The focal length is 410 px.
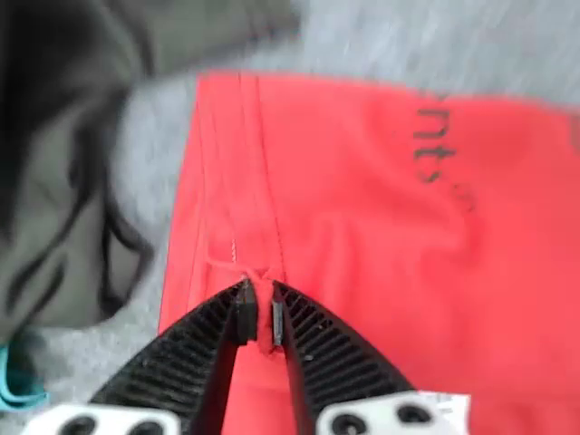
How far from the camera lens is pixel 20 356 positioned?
0.177 meters

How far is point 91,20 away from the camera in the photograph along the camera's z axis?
0.447 feet

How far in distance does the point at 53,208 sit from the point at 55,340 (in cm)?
6.3

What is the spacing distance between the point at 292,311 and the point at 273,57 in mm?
92

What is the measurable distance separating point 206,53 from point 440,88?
8.8 cm

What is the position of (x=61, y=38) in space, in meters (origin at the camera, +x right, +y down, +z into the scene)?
(-0.073, -0.058, 0.137)

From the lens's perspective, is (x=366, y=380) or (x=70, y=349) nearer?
(x=366, y=380)

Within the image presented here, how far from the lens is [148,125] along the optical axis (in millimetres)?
155

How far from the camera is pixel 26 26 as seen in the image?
0.135m

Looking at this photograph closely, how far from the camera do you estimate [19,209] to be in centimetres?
14.9

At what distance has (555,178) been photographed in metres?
0.154

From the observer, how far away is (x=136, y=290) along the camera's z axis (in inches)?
6.70

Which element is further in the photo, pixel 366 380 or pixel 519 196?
pixel 519 196

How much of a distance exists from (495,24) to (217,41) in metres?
0.100

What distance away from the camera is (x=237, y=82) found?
153 millimetres

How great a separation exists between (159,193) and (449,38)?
0.122 metres

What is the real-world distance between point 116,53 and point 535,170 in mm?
157

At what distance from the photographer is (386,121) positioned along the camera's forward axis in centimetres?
15.3

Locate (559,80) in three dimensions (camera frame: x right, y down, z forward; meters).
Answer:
(0.106, -0.051, 0.156)

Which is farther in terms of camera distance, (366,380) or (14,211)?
(14,211)

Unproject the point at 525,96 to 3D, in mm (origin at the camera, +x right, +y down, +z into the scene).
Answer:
(92, -45, 157)
